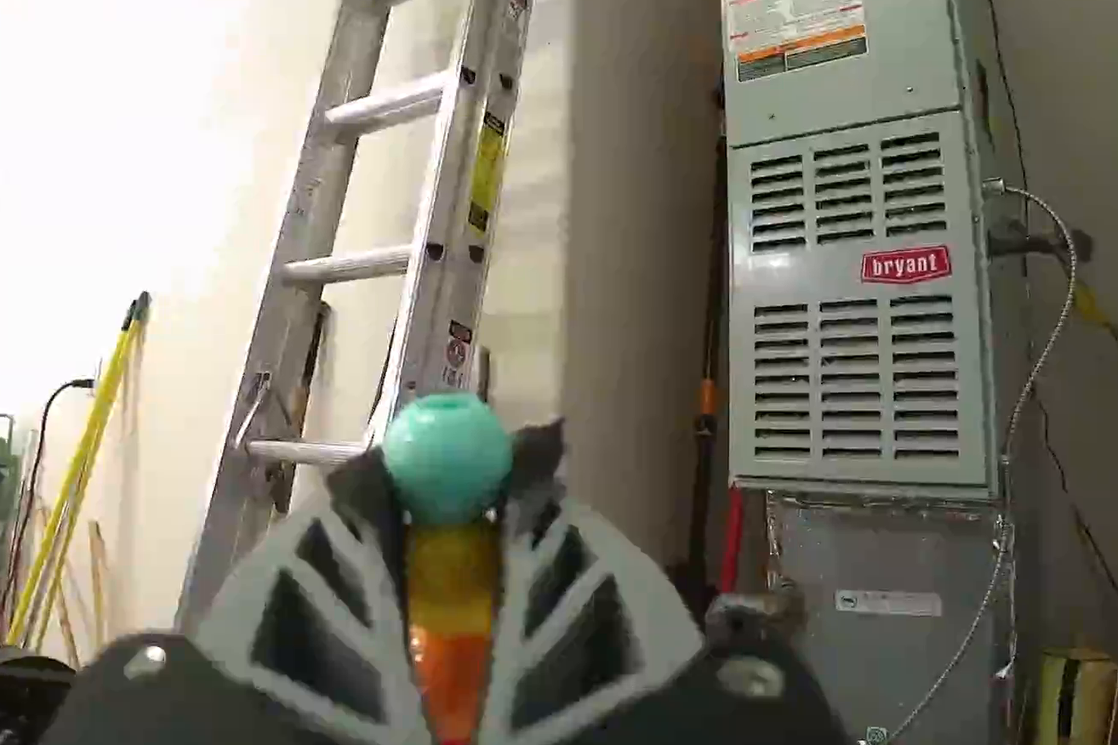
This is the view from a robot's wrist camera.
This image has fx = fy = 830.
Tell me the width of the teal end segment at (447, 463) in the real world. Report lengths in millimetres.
15 millimetres
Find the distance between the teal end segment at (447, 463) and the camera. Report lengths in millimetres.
96 millimetres
